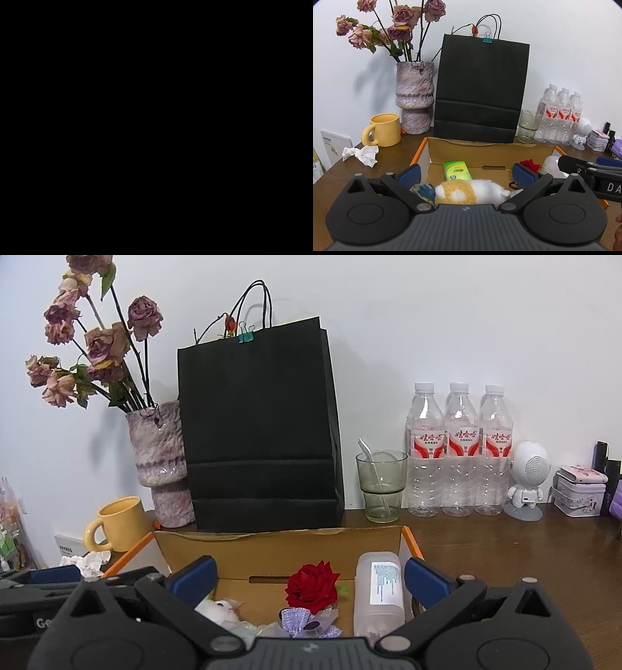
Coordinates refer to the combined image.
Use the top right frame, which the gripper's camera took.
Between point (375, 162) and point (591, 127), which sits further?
point (591, 127)

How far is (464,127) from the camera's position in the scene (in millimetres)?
433

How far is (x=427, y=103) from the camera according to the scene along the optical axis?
0.432 m

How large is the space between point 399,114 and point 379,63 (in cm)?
24.3

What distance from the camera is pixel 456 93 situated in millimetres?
402

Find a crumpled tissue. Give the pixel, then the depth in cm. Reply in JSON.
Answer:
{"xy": [362, 153], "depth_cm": 29.7}

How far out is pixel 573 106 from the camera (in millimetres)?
447

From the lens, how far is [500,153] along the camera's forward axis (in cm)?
32.4

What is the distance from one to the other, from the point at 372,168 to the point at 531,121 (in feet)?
1.618

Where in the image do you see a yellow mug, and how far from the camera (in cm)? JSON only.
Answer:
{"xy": [384, 129], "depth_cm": 35.3}

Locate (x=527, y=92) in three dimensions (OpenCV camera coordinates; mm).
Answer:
(226, -137, 492)

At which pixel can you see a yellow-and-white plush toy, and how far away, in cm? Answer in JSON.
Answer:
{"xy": [469, 191], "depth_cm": 19.8}

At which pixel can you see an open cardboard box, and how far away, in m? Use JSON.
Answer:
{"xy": [487, 152], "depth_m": 0.322}

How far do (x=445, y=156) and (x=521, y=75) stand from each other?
0.973ft

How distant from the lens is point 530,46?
0.423 m

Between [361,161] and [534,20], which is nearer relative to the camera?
[361,161]

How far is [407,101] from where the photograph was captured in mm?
404

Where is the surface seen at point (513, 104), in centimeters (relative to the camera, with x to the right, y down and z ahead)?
(13.1, -7.3, 39.5)

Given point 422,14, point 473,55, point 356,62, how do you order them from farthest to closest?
point 356,62 > point 473,55 > point 422,14

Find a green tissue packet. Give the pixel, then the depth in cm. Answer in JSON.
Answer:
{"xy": [457, 171], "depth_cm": 28.7}

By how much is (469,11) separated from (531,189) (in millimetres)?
556

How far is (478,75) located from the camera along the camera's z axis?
383 millimetres
